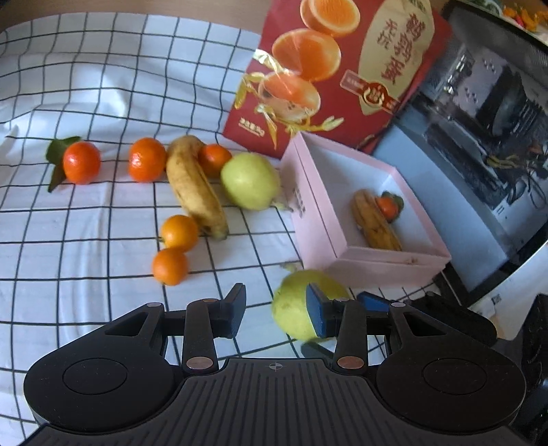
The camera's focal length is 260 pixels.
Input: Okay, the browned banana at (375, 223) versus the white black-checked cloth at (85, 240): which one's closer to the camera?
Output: I'd say the white black-checked cloth.
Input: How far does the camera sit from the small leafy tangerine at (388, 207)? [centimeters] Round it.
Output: Looks like 37 centimeters.
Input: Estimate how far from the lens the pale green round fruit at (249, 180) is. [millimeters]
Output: Approximately 254 millimeters.
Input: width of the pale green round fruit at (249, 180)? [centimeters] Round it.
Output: roughly 6 centimeters
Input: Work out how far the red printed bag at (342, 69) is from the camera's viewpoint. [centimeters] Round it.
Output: I'd say 28 centimeters.
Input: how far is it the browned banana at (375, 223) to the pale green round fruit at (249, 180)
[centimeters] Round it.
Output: My estimate is 18 centimeters.
